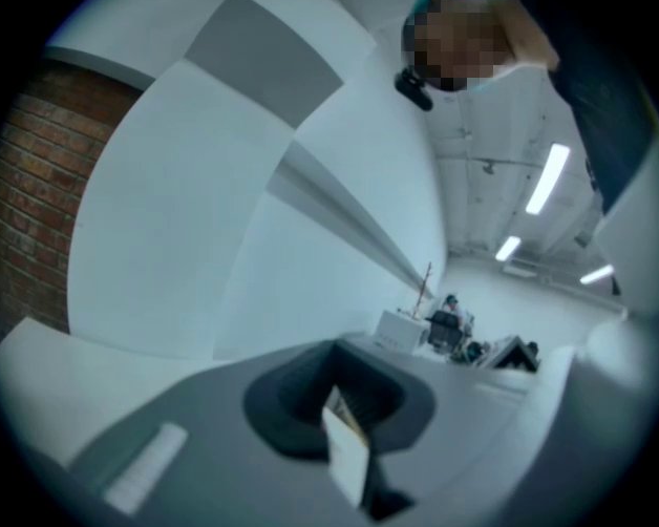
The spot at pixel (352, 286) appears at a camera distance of 103.9 cm.
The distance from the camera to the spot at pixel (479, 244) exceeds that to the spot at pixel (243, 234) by 270.7 cm.
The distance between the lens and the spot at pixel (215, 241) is 31.9 cm.
